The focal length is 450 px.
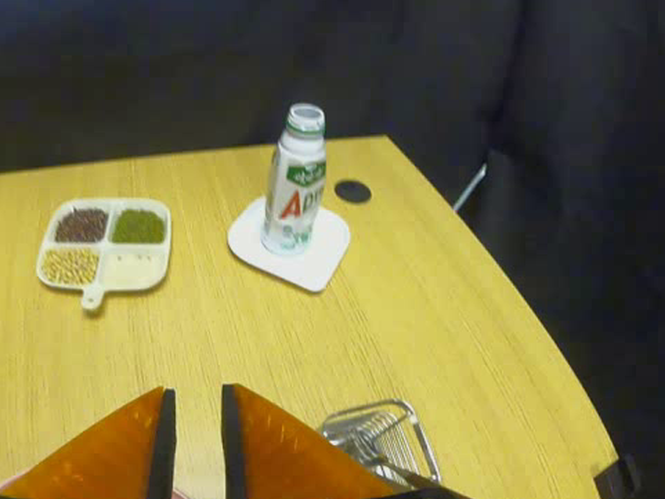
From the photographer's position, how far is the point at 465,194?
969 mm

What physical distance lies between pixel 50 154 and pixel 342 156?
0.460 metres

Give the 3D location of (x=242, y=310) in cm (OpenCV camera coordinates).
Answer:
(-9.2, 7.4, 46.6)

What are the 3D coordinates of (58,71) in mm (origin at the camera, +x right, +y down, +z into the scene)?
(-351, -275, 477)

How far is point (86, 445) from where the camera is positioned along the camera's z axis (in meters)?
0.093

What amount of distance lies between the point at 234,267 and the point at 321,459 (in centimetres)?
42.2

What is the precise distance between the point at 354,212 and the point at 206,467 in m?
0.420

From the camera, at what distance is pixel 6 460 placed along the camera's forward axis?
10.75 inches

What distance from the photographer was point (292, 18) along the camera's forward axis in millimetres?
570

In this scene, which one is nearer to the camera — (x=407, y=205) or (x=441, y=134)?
(x=407, y=205)

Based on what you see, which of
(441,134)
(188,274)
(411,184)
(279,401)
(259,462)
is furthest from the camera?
(441,134)

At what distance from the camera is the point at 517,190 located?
0.854 m

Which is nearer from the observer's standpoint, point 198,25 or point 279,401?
point 279,401

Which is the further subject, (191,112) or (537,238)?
(537,238)

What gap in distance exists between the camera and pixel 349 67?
66.6cm

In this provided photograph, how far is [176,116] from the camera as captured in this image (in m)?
0.605

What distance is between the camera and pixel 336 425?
1.185ft

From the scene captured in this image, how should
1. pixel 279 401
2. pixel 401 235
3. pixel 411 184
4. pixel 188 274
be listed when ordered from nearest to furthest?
pixel 279 401, pixel 188 274, pixel 401 235, pixel 411 184

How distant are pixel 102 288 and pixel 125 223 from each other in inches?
4.54

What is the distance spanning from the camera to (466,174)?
3.062 feet

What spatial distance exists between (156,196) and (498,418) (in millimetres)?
523

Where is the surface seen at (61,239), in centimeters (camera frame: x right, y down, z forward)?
(-30.9, -0.9, 45.5)

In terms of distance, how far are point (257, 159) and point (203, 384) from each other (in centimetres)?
41.5
